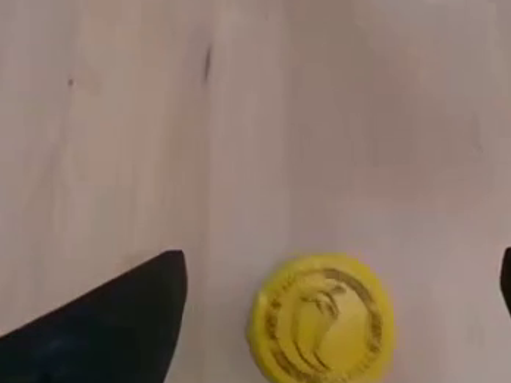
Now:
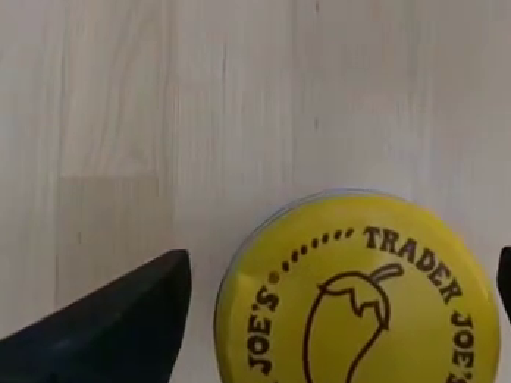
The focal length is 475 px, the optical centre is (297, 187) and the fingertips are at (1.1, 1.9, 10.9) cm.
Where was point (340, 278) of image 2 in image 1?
[312, 294]
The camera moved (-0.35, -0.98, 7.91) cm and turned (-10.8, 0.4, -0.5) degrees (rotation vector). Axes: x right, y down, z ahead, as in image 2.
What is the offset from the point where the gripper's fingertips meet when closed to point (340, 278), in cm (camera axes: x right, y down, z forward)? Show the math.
Same point in image 1: (312, 294)
Lens distortion: small
Corrected for the turn = (312, 294) rotated by (10.8, -0.4, 0.5) degrees = (308, 203)
Disparity in y = 203 - 278 = -75 px
Pixels from centre = 203 - 187 = 16 px
Depth = (focal length × move down - pixels from centre × move ahead) / disparity = (475 × (-0.98) - 16 × 7.91) / (-75) = (-465.5 - 126.56) / (-75) = -592.06 / (-75) = 7.9 cm
Right of the camera = (x - centre x) × depth / focal length = (340 - 297) × 7.9 / 475 = 0.7 cm
Down from the camera = (y - centre y) × depth / focal length = (278 - 187) × 7.9 / 475 = 1.5 cm
Offset = (right, down, depth) - fingertips = (0.7, 1.5, 7.9) - (1.1, 1.9, 10.9) = (-0.4, -0.4, -3.0) cm
If I closed now, would that point be between the fingertips? maybe
